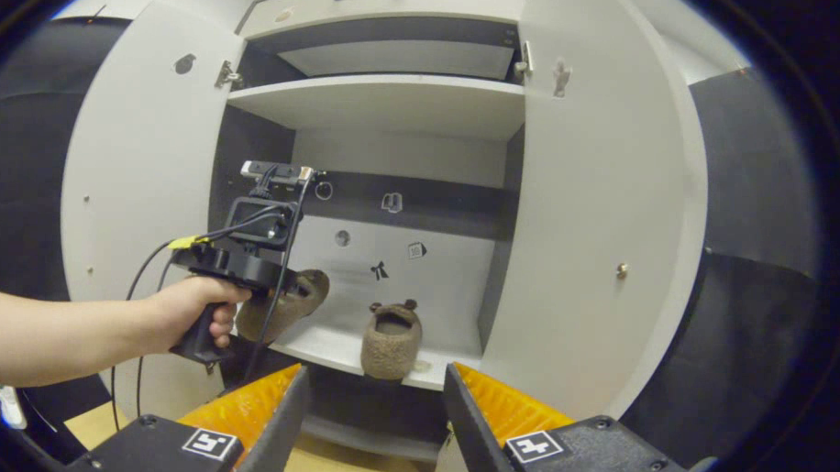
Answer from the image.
What's the camera's distance to the brown fuzzy shoe at (385,345)? Answer: About 34.6 centimeters.
Width of the brown fuzzy shoe at (385,345) greater than 3.2 centimeters? (yes/no) Answer: Yes.
